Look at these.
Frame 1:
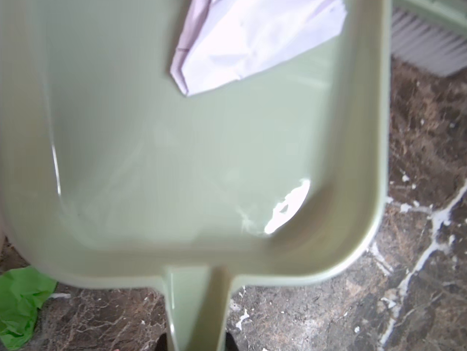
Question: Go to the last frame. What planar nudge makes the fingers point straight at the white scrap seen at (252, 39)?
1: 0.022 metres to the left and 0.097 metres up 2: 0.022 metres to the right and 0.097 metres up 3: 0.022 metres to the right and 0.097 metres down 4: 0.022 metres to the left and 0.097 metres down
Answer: 2

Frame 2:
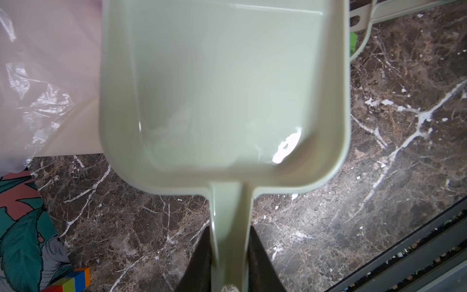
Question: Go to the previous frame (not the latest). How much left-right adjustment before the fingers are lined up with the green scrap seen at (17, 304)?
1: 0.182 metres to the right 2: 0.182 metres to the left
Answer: 2

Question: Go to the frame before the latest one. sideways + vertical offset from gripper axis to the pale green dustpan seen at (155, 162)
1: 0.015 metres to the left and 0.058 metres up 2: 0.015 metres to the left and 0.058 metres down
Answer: 1

